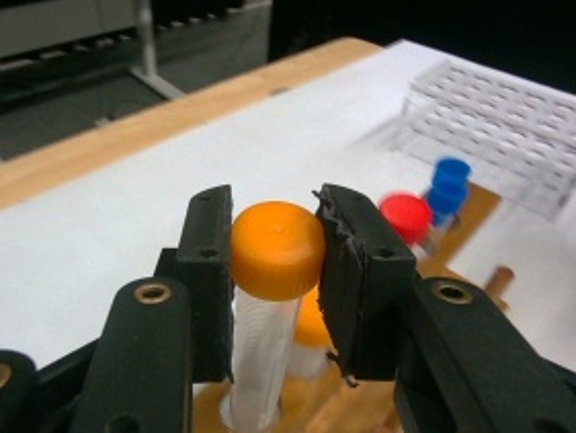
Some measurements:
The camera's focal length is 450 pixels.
- which farther the spot at pixel [417, 421] vs the spot at pixel [64, 70]: spot at pixel [64, 70]
- range to the spot at pixel [87, 337] (cm): 26.6
- the spot at pixel [210, 397] compared to the spot at pixel [517, 146], nearer: spot at pixel [210, 397]
- depth to the spot at pixel [39, 115] (cm): 160.5
- the spot at pixel [324, 392] depth estimate (cm): 17.2
